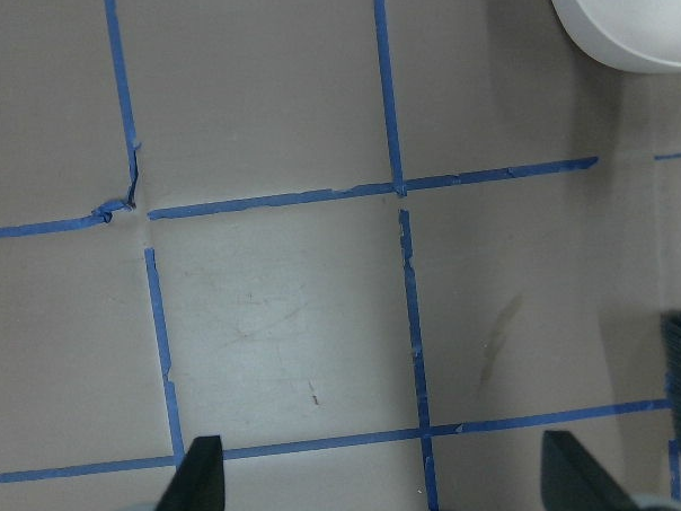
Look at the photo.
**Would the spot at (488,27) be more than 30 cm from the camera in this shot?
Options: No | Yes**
Yes

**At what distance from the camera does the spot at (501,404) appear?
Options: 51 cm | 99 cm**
51 cm

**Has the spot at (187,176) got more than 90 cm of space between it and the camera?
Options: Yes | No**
No

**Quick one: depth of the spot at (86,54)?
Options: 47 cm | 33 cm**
47 cm

